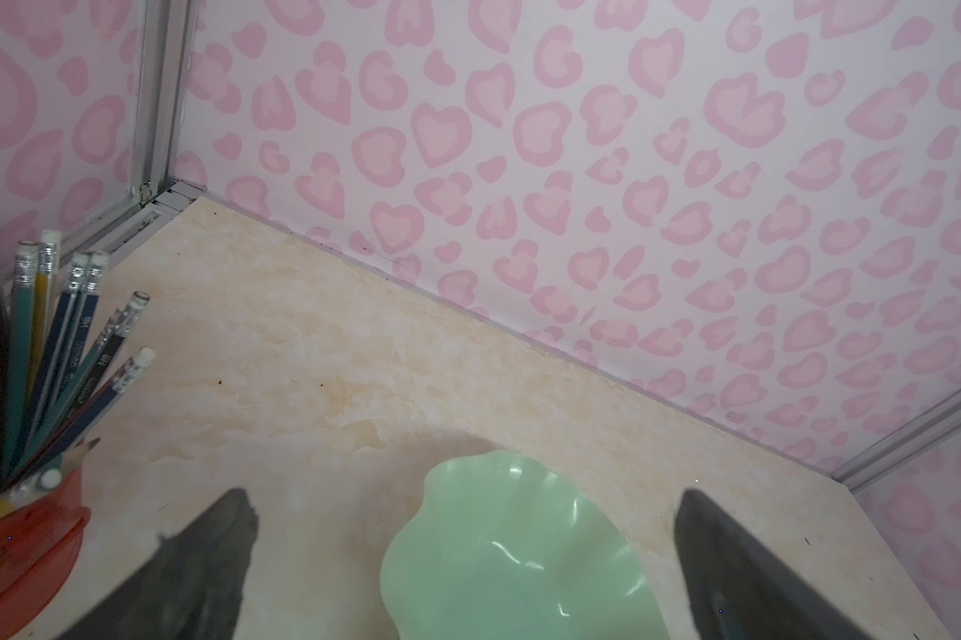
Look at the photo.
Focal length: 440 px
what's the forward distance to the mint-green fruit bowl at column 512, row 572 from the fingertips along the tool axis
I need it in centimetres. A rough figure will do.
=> 15 cm
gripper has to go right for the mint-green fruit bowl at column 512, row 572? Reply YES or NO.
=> YES
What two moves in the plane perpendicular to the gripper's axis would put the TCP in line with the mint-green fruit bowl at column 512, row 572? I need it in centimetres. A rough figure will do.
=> right: 5 cm, down: 28 cm
